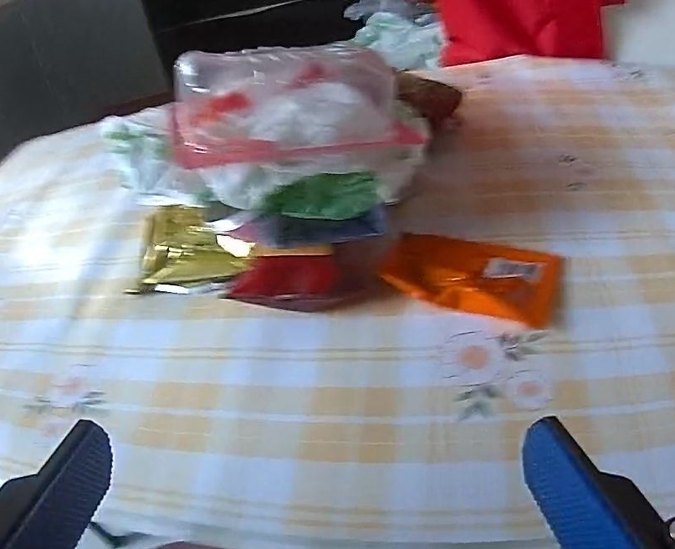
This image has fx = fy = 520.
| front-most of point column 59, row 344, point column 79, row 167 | Point column 59, row 344 |
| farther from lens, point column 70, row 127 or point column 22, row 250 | Point column 70, row 127 |
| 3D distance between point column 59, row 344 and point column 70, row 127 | 189.2 centimeters |
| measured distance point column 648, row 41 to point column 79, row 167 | 80.4 centimeters |
